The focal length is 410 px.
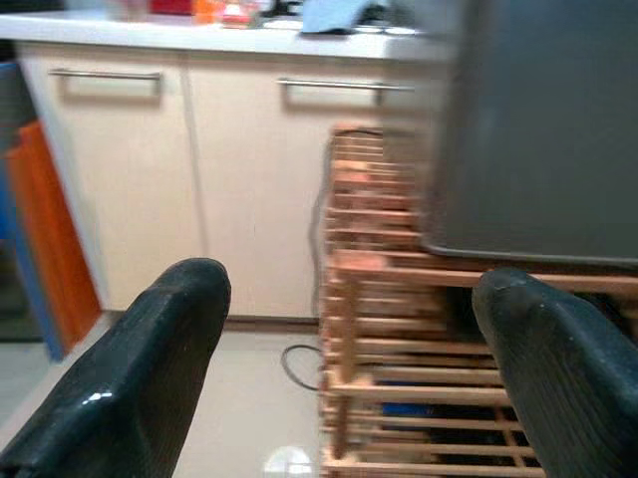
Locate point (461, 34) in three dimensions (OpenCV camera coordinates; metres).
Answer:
(0.103, -0.151, 0.300)

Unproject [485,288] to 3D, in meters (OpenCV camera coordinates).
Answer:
(0.039, 0.012, 0.098)

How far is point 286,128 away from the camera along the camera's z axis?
0.820 metres

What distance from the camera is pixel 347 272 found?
0.405 m

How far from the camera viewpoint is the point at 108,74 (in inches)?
29.97

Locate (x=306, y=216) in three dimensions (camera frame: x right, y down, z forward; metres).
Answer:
(-0.037, -0.050, 0.936)

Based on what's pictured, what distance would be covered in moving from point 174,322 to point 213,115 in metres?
0.803

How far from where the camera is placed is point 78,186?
2.948 feet

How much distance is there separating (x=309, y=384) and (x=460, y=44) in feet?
2.824

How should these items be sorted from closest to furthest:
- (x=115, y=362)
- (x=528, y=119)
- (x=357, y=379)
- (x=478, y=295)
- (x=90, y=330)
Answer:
(x=115, y=362) → (x=478, y=295) → (x=528, y=119) → (x=357, y=379) → (x=90, y=330)

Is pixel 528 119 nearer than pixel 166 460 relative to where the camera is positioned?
No

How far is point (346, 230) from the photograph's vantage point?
0.455 m

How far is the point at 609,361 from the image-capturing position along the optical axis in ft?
0.205

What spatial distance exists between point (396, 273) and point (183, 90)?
598 mm

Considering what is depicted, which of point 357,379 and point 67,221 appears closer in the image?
point 357,379

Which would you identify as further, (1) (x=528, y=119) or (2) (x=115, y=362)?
(1) (x=528, y=119)

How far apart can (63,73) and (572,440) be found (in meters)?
0.940

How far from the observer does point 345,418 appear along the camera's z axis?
636 mm

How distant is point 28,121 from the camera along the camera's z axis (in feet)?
2.712

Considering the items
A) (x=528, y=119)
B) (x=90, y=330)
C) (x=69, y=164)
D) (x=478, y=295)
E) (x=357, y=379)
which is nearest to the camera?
(x=478, y=295)

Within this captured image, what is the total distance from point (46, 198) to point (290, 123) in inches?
22.16

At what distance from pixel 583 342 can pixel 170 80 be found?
0.841 meters

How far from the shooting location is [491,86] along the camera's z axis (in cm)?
32.2
